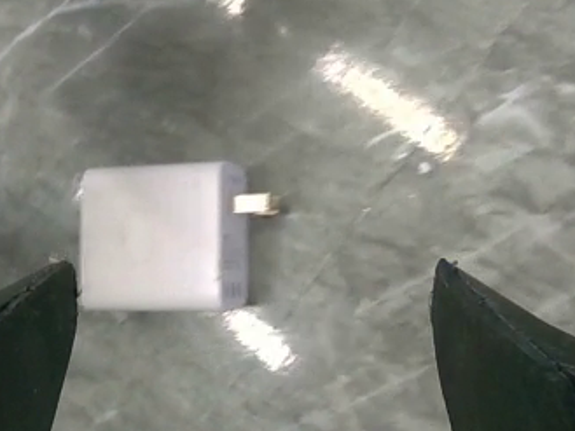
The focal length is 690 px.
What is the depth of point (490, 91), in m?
0.251
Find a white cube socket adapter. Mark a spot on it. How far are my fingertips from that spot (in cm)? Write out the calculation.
Where the fingertips would meet: pixel (248, 282), depth ≈ 14.9 cm
White cube socket adapter: pixel (165, 227), depth ≈ 24.6 cm
Ahead = object depth − fingertip depth = 24.6 − 14.9 = 9.7 cm
Right of the fingertips ≈ -3.3 cm
Down from the fingertips ≈ -0.8 cm
Total distance = √(ahead² + right² + down²) = √(9.7² + (-3.3)² + (-0.8)²) = 10.3 cm
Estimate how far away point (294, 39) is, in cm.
27.3
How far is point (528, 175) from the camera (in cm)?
24.5
